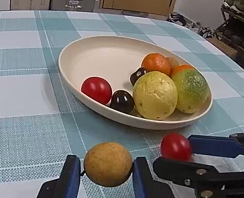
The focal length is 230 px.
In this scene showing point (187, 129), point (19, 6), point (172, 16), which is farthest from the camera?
point (172, 16)

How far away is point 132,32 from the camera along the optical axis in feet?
1.544

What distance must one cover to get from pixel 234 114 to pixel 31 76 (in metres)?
0.282

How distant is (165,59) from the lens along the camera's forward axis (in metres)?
0.299

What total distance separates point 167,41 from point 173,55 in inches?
5.81

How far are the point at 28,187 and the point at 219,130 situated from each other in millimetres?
225

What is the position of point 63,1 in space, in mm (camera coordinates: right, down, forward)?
(-420, -726, 1538)

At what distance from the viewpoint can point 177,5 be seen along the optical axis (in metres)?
2.509

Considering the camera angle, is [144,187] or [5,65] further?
[5,65]

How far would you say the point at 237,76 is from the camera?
1.408 feet

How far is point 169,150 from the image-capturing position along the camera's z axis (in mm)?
192

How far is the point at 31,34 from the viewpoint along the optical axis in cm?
35.9

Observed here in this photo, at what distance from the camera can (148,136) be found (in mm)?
230

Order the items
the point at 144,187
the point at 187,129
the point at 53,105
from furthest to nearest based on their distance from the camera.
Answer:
1. the point at 187,129
2. the point at 53,105
3. the point at 144,187

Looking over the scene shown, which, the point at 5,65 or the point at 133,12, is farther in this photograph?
the point at 133,12

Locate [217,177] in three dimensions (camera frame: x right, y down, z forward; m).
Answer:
(0.063, 0.051, 0.134)

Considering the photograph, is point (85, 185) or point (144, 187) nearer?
point (144, 187)

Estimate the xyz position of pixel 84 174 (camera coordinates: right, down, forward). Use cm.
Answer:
(-3.0, 6.1, 17.5)

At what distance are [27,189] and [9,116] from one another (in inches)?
3.29

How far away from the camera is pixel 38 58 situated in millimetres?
300

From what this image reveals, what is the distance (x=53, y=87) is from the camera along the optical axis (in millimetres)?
257

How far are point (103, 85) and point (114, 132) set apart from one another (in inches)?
1.90

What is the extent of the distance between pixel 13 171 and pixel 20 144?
1.13 inches
